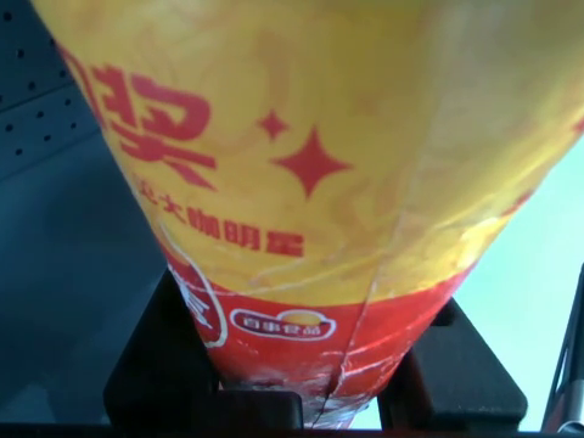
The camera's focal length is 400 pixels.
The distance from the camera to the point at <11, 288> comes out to 22 cm.
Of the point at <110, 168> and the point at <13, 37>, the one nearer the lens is the point at <13, 37>.
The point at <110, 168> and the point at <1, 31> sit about 11 cm from each other.
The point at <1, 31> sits 24 cm from the camera.
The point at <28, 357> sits 20 cm from the camera.
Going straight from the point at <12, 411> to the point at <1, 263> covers 9 cm.
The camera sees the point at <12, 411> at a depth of 19 cm.
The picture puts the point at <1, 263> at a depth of 23 cm.
